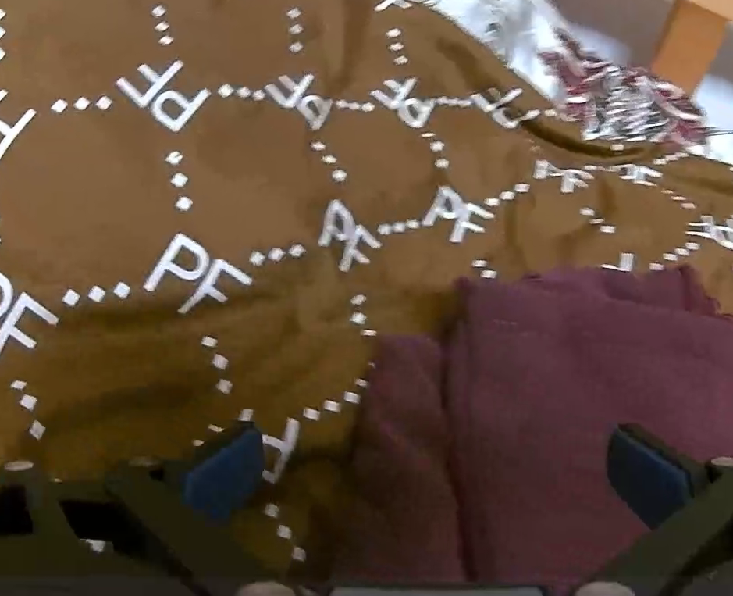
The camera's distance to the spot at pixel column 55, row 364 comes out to 16.6 cm.
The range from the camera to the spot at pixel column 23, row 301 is 16.6 cm.
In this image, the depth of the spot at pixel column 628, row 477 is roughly 12.2 cm.
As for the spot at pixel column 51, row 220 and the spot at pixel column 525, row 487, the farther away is the spot at pixel column 525, row 487.
